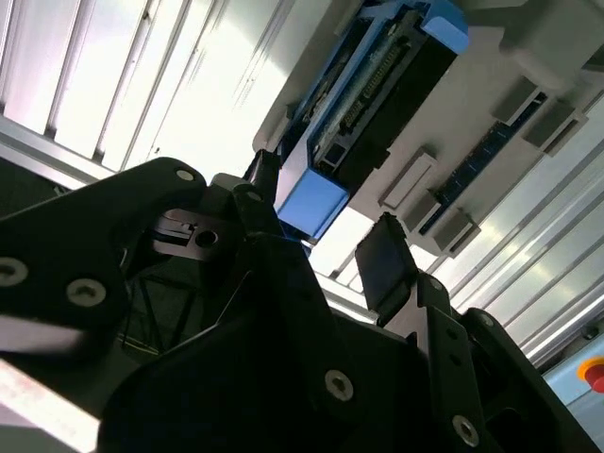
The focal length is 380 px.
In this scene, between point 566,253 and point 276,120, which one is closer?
point 276,120

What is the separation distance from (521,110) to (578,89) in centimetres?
6.0

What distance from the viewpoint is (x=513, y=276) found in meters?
0.379

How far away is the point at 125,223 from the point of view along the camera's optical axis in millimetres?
78

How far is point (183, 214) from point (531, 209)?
0.345 m

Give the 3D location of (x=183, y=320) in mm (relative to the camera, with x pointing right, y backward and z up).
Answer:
(-407, -1305, -334)

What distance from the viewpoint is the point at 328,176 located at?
0.513 feet

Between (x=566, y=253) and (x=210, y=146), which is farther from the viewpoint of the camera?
(x=566, y=253)

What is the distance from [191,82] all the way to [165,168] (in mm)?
212

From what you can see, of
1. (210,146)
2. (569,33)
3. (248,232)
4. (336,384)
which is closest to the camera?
(336,384)

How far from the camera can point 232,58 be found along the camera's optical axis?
0.278 meters

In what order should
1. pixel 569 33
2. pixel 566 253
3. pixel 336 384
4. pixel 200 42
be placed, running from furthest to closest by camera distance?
pixel 566 253 > pixel 200 42 > pixel 569 33 > pixel 336 384

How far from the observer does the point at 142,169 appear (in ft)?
0.317

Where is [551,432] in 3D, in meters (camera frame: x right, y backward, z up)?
(0.057, -0.084, -0.047)

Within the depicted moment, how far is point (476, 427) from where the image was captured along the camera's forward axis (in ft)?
0.226

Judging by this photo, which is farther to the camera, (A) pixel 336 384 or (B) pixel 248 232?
(B) pixel 248 232

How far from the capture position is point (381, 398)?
74 mm

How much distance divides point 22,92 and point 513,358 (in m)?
0.359

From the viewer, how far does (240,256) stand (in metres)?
0.097

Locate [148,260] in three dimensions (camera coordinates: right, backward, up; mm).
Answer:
(-39, -95, -9)

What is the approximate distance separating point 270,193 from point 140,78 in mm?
219

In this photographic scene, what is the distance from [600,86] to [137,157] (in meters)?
0.373

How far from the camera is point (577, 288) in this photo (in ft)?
1.264
